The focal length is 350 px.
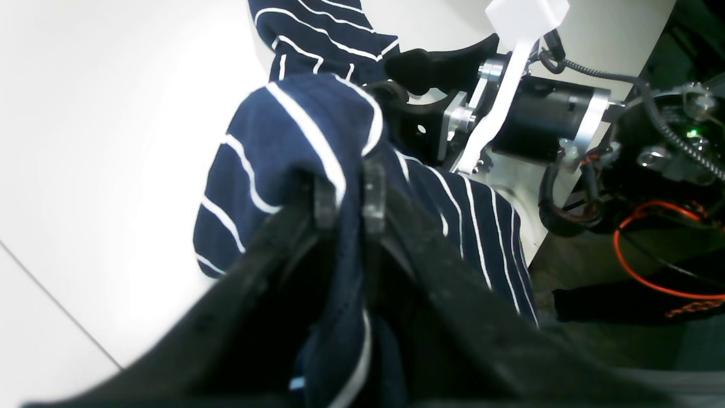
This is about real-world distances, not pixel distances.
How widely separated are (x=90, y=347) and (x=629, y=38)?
70.5cm

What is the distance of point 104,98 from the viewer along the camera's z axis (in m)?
0.22

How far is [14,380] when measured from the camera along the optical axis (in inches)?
6.50

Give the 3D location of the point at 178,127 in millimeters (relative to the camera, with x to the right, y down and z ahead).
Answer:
(-123, -51, 234)

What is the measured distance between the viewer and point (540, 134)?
9.67 inches

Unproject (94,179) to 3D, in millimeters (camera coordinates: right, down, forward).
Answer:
(-160, -14, 206)

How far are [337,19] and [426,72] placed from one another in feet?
0.32

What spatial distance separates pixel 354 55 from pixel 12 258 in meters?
0.28

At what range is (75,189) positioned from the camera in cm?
20.1

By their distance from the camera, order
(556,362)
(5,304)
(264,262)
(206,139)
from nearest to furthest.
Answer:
(556,362) → (264,262) → (5,304) → (206,139)

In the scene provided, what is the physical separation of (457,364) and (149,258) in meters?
0.20

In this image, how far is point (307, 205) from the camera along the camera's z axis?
92mm

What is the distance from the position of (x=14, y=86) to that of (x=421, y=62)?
277mm

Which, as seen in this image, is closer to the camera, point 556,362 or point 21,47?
point 556,362

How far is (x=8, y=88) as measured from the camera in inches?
8.09

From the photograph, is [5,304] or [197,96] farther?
[197,96]

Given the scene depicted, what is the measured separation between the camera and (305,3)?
310 mm

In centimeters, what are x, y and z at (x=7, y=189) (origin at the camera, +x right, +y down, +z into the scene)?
(-19.8, -0.8, 18.9)

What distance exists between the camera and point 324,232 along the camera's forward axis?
0.09 meters

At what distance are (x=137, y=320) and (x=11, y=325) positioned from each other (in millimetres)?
57

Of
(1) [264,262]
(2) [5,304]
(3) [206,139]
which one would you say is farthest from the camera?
(3) [206,139]

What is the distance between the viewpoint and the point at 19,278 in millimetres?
178

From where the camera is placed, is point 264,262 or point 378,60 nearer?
point 264,262
